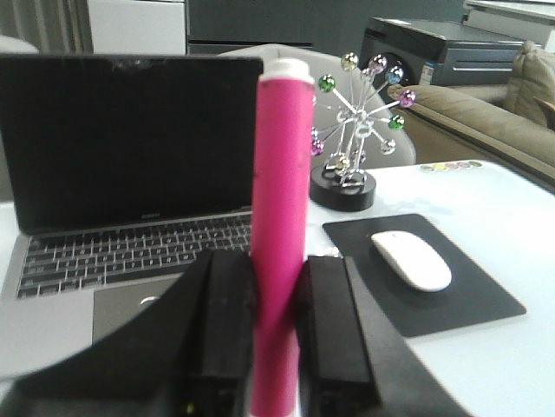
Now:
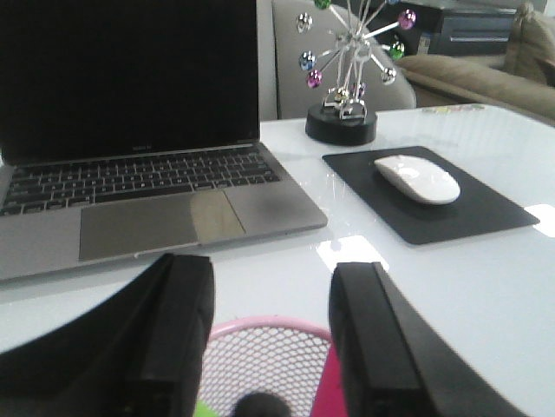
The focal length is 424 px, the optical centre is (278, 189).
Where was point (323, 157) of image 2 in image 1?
[324, 226]
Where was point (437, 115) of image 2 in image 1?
[435, 173]
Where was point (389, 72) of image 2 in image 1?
[389, 144]
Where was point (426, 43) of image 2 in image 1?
[429, 71]
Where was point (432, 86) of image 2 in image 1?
[433, 119]
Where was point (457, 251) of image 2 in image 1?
[445, 347]
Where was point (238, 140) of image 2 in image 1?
[242, 206]
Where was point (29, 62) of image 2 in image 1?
[47, 142]
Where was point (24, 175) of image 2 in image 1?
[40, 248]
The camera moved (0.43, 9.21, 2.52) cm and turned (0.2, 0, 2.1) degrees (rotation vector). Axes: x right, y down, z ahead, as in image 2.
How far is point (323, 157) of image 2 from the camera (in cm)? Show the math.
Same point in image 1: (324, 226)
Lens distortion: small
Corrected for the turn = (324, 226) rotated by (-0.2, 0, -2.1) degrees = (325, 226)
Parallax in y = 226 - 157 = 69 px
Pixels from centre = 226 - 189 = 37 px
Depth = (focal length * move down - pixels from centre * move ahead) / parallax = (424 * 9.21 - 37 * 2.52) / 69 = (3905.04 - 93.24) / 69 = 3811.8 / 69 = 55.2 cm
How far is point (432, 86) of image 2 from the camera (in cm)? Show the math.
Same point in image 1: (433, 119)
Lens distortion: small
Corrected for the turn = (433, 119) rotated by (-0.2, 0, -2.1) degrees = (430, 115)
Parallax in y = 115 - 86 = 29 px
Pixels from centre = 115 - 189 = -74 px
Depth = (focal length * move down - pixels from centre * move ahead) / parallax = (424 * 9.21 - (-74) * 2.52) / 29 = (3905.04 - (-186.48)) / 29 = 4091.52 / 29 = 141.1 cm
